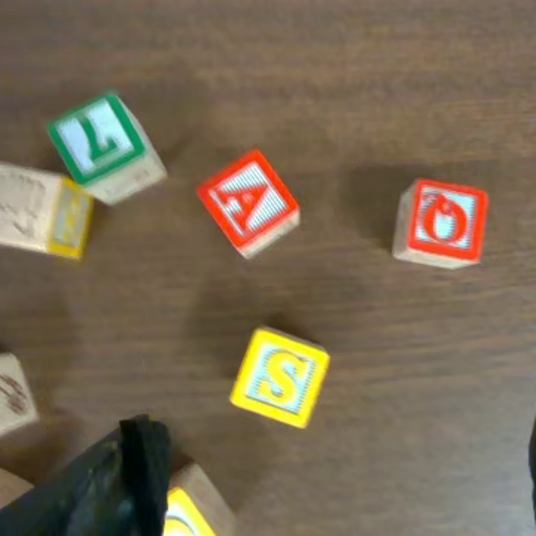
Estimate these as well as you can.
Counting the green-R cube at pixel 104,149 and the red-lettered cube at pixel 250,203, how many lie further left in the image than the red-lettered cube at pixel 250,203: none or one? one
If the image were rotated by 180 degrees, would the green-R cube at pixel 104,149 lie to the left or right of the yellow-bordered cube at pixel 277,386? right
